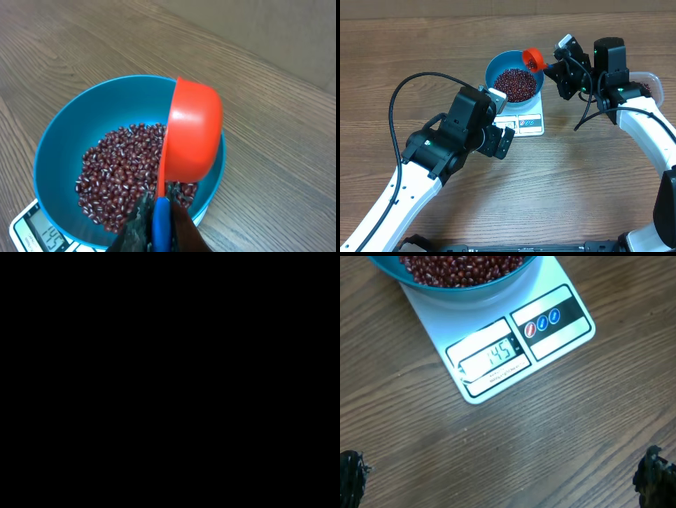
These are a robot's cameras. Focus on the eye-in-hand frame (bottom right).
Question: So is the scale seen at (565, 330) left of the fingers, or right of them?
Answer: right

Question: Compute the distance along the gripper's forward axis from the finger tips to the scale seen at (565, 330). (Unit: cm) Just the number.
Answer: 21.0

